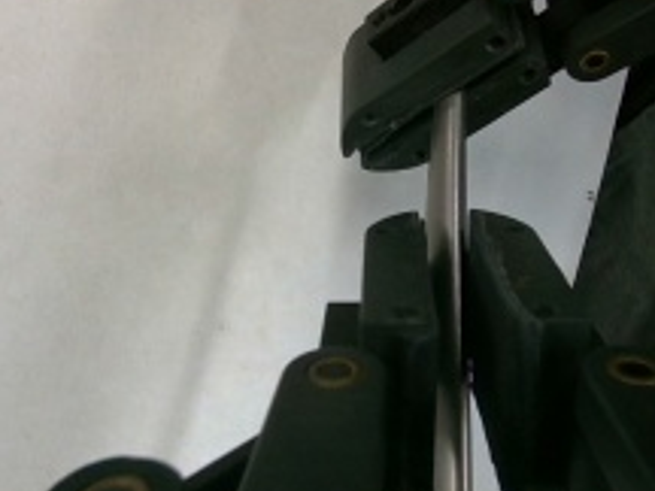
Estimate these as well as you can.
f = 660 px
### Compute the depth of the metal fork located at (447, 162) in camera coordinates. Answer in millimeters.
94 mm

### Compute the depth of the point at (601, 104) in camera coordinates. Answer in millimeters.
181 mm

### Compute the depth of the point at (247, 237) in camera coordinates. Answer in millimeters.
162 mm

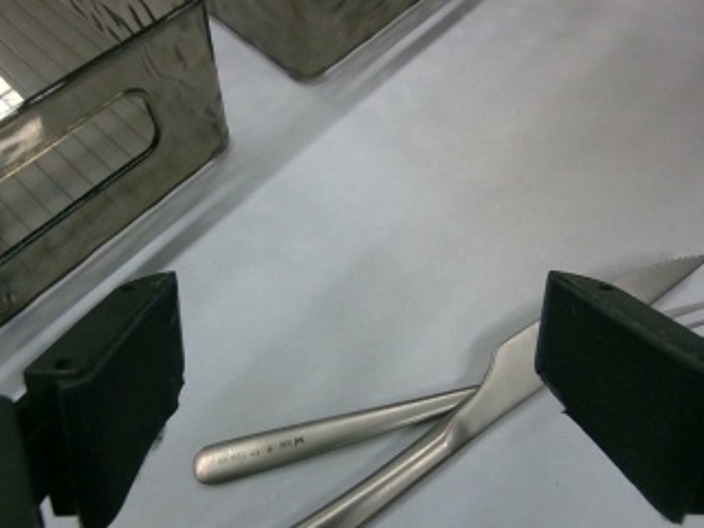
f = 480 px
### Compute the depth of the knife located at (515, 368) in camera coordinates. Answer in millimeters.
179 mm

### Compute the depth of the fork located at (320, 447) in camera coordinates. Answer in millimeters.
163 mm

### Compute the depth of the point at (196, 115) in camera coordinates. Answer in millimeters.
181 mm

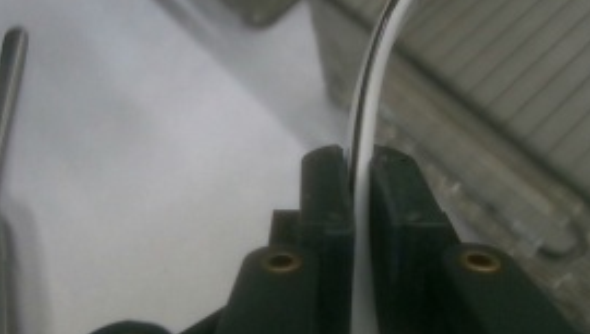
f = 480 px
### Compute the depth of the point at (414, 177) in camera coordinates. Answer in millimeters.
87 mm

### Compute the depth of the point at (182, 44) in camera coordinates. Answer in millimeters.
241 mm

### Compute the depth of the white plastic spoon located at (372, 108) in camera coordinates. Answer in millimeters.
96 mm

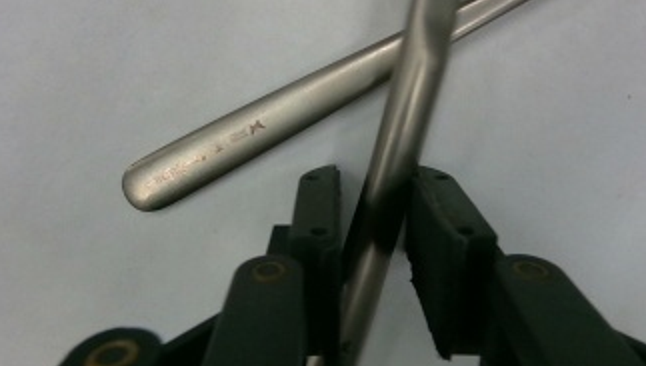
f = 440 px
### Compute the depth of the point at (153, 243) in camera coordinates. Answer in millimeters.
110 mm

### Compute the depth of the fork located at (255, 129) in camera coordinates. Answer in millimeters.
104 mm

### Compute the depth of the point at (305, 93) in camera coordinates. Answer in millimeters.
103 mm

